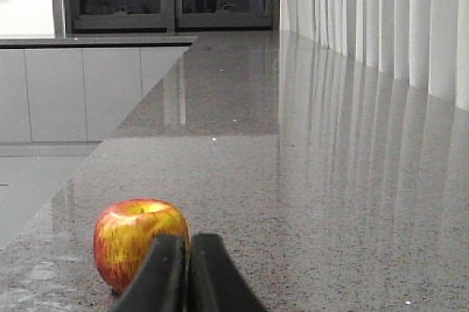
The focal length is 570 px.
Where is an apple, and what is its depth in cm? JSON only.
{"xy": [130, 240], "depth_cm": 40.6}
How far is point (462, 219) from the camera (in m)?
0.56
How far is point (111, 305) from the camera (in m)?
0.42
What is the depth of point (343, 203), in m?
0.62
